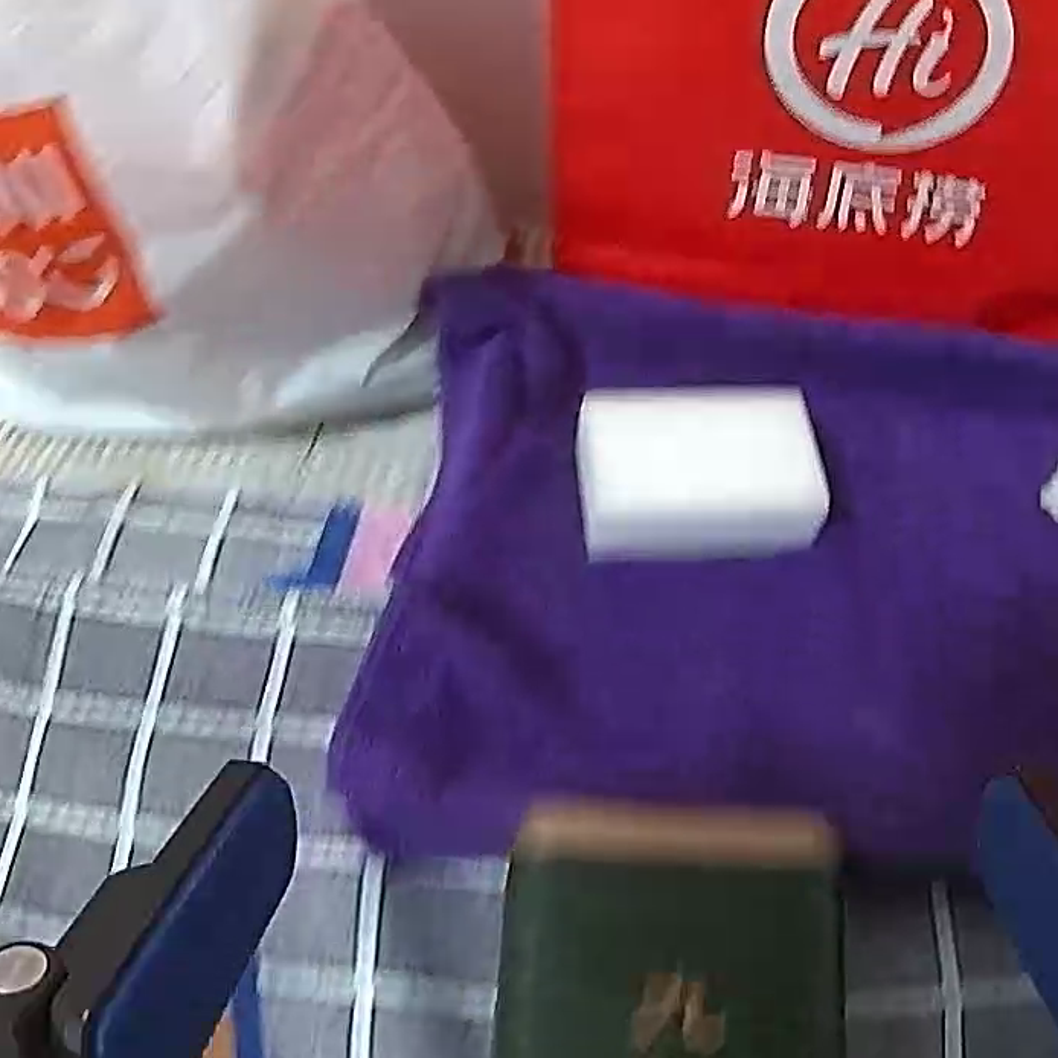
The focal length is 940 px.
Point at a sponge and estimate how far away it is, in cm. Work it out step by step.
Pixel: (703, 476)
Endpoints: (579, 477), (824, 470)
Span in the image = sqrt((824 - 579)^2 + (477 - 470)^2) = 245 px
Physical span: about 8.3 cm
Depth = focal length * physical span / span in the image = 940 * 8.3 / 245 = 31.8 cm
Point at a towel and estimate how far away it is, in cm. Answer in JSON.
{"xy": [852, 621], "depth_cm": 31.6}
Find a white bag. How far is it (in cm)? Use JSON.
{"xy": [90, 72], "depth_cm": 19.3}
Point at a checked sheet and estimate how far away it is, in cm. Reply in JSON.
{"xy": [44, 651], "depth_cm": 28.0}
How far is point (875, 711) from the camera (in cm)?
29.5
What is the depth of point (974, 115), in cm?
29.2
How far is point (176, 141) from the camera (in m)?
0.213
